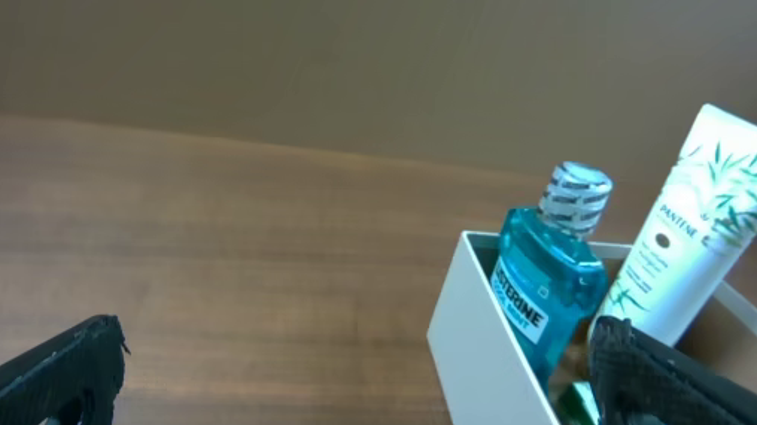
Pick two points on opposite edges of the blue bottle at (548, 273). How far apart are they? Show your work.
Actual size ≈ 6.4 cm
Edge pixels: (499, 262), (606, 286)
Size in the image = √((606 - 499)² + (286 - 262)²) = 110 px
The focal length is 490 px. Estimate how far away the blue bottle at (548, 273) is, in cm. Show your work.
Distance from the camera = focal length · actual size / size in the image = 490 · 6.4 / 110 = 28.5 cm
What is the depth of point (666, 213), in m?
0.314
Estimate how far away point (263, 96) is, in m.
0.596
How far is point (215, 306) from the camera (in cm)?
36.5
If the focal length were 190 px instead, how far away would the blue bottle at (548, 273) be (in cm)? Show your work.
Distance from the camera = focal length · actual size / size in the image = 190 · 6.4 / 110 = 11.1 cm
